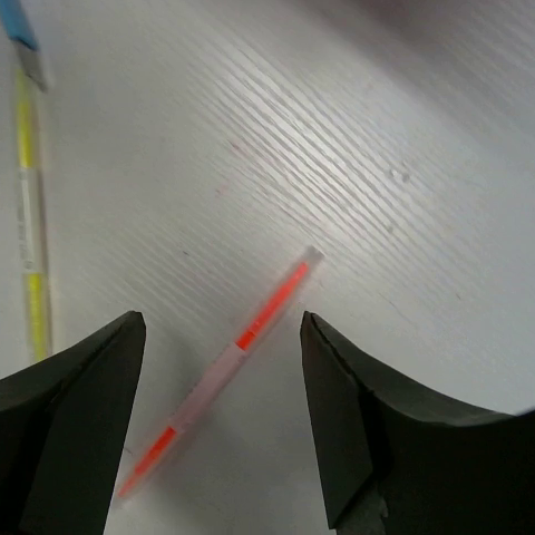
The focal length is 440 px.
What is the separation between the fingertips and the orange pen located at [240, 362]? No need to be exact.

Approx. 5cm.

